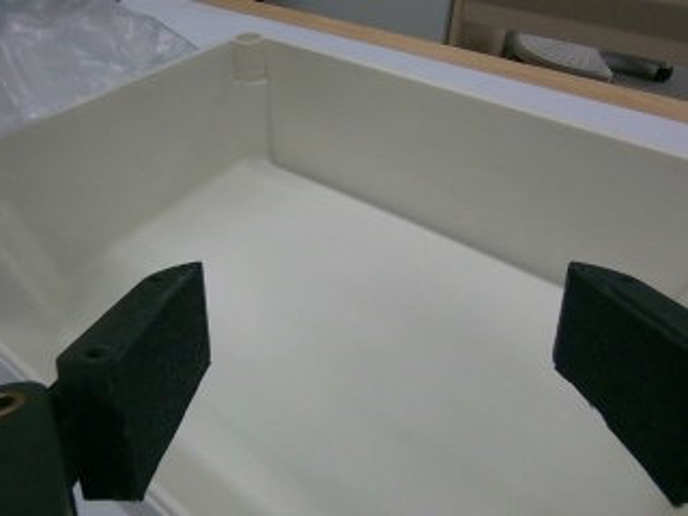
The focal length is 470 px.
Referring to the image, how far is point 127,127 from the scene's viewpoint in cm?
23.9

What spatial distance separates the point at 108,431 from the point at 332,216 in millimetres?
225

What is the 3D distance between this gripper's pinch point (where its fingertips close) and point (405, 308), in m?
0.123

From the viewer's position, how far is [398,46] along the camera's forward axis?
513 millimetres

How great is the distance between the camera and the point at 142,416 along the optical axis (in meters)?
0.070

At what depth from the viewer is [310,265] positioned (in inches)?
9.91

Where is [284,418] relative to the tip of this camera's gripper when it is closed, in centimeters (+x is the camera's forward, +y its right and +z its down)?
(7.8, -3.2, 5.9)

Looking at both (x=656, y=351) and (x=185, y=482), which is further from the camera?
(x=185, y=482)

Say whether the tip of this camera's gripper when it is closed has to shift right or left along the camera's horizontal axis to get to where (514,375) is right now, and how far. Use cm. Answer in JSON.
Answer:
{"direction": "right", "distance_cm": 6.7}

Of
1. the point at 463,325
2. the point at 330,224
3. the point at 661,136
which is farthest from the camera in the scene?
the point at 661,136

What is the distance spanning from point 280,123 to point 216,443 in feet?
0.652

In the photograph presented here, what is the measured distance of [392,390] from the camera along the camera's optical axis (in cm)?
19.9

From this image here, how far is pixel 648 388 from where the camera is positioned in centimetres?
7.8

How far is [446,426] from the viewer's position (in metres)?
0.188

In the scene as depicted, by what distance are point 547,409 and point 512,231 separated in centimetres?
9.3

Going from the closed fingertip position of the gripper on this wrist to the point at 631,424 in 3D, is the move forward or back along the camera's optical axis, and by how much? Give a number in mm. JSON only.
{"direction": "back", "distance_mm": 30}

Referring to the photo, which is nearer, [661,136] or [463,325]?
[463,325]

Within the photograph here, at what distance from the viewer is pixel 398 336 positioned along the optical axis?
0.720 feet

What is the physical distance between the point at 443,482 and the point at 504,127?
159 millimetres

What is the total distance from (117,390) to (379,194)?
0.232m

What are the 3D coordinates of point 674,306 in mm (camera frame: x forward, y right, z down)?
(82, 58, 8)

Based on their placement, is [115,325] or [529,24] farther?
[529,24]

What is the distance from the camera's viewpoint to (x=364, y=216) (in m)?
0.283

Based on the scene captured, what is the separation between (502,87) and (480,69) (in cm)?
7.7

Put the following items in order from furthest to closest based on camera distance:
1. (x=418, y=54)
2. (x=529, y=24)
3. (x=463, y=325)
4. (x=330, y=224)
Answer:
(x=529, y=24), (x=418, y=54), (x=330, y=224), (x=463, y=325)

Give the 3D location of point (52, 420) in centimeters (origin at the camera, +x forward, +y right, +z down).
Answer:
(5.8, -3.7, 2.1)

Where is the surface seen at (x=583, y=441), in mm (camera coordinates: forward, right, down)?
(183, 94, 72)
